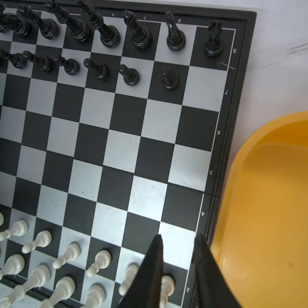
Tell me the along-axis distance from the gripper's tips to the light square at (x=205, y=82). Measure in inches. Roughly is fine.
around 4 inches
Which way should I jog the tool to line it up with the light square at (x=205, y=82), left or right?
right
Per the end effector's camera, does it need to go up or down to point at the light square at (x=205, y=82)?
up
